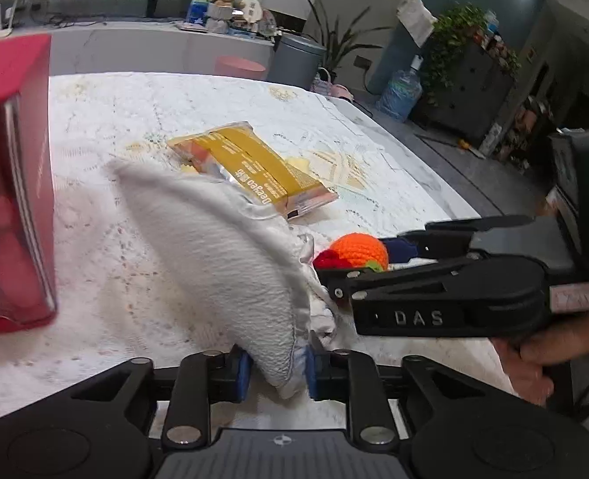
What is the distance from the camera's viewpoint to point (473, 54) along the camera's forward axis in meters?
2.168

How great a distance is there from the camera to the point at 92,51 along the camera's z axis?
3.546 ft

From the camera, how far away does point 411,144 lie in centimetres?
206.5

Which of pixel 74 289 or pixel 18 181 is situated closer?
pixel 18 181

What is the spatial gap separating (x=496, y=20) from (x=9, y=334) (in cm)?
353.8

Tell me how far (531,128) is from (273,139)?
5.069 metres

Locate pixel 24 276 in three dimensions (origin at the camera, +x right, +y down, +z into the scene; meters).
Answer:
(-0.100, 0.012, 0.092)

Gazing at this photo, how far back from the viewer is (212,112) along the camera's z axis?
1.076ft

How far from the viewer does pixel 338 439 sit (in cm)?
5.9

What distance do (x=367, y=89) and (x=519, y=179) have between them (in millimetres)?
2297

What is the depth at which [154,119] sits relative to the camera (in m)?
0.280

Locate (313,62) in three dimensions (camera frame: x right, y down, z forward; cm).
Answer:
(10.0, -88.3, 147.9)

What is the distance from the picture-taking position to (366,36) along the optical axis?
6.537ft

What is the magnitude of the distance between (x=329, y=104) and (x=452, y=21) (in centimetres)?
239.5

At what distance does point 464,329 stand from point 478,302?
1.2cm

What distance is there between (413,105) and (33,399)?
2750 mm

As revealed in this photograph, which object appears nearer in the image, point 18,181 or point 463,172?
point 18,181

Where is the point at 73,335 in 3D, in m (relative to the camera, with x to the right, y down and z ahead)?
(-0.096, 0.041, 0.116)

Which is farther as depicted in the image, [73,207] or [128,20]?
[128,20]

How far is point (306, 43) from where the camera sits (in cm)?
141.2

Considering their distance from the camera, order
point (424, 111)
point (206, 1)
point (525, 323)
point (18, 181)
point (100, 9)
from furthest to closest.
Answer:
point (424, 111)
point (206, 1)
point (100, 9)
point (525, 323)
point (18, 181)

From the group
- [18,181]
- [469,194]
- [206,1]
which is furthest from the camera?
[469,194]

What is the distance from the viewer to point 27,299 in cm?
9.8
